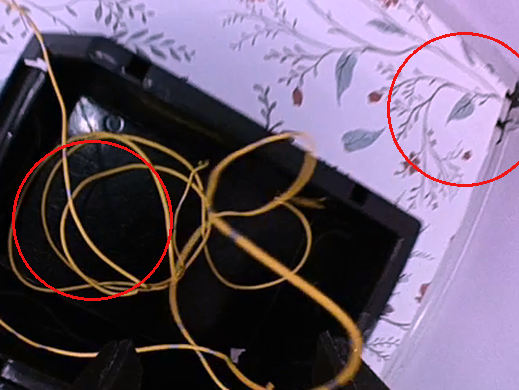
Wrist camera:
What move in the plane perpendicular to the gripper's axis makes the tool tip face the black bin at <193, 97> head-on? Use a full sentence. Depth aside, aligning with the black bin at <193, 97> needs a move of 1.0 cm left and 4.3 cm up.
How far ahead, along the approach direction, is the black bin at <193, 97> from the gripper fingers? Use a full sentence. Projected onto the approach axis, the distance from the fingertips to the black bin at <193, 97> comes to 7.2 cm.
